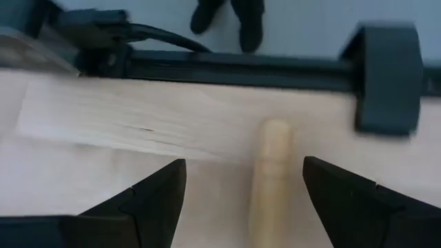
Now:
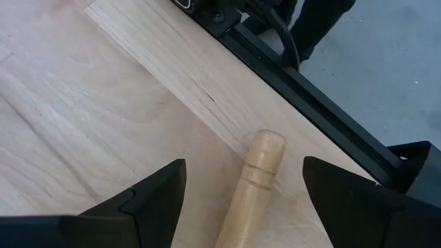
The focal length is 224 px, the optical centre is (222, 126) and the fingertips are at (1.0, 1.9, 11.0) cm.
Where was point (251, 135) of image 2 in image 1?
[201, 135]
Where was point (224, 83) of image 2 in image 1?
[151, 109]
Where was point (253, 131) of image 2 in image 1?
[200, 131]
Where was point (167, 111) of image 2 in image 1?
[122, 165]
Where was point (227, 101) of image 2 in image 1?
[163, 122]
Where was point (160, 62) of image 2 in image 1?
[94, 130]
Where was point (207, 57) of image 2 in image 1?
[125, 98]
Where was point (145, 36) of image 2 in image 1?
[72, 118]
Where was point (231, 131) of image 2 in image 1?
[182, 145]
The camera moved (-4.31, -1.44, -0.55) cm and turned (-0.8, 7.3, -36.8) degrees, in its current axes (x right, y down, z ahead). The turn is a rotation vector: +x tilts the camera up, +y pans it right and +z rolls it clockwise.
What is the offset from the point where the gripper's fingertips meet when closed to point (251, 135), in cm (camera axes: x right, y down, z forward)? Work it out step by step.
In image 1: (201, 135)
Lens distortion: small
Corrected for the turn = (201, 135) rotated by (0.8, -7.3, 36.8) degrees = (173, 109)
Parallax in x = 173 − 251 = -78 px
Pixels from centre = 173 − 222 = -49 px
Depth = (focal length × move right − pixels from centre × move ahead) ÷ parallax = (224 × (-4.31) − (-49) × (-0.55)) ÷ (-78) = (-965.44 − 26.95) ÷ (-78) = -992.39 ÷ (-78) = 12.7 cm
Right of the camera = (x − centre x) × depth ÷ focal length = (251 − 222) × 12.7 ÷ 224 = 1.6 cm
Down from the camera = (y − centre y) × depth ÷ focal length = (135 − 126) × 12.7 ÷ 224 = 0.5 cm
From the fingertips = (right, down, depth) − fingertips = (1.6, 0.5, 12.7) − (1.0, 1.9, 11.0) = (0.6, -1.4, 1.7) cm
Between the fingers? no
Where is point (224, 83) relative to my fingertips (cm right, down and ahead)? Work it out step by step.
In image 1: (151, 109)
Lens distortion: small
Corrected for the turn = (151, 109) rotated by (0.8, -7.3, 36.8) degrees = (147, 55)
Parallax in x = 147 − 224 = -77 px
Pixels from centre = 147 − 222 = -75 px
Depth = (focal length × move right − pixels from centre × move ahead) ÷ parallax = (224 × (-4.31) − (-75) × (-0.55)) ÷ (-77) = (-965.44 − 41.25) ÷ (-77) = -1006.69 ÷ (-77) = 13.1 cm
Right of the camera = (x − centre x) × depth ÷ focal length = (224 − 222) × 13.1 ÷ 224 = 0.1 cm
Down from the camera = (y − centre y) × depth ÷ focal length = (83 − 126) × 13.1 ÷ 224 = -2.5 cm
From the fingertips = (right, down, depth) − fingertips = (0.1, -2.5, 13.1) − (1.0, 1.9, 11.0) = (-0.9, -4.4, 2.1) cm
Between the fingers? no
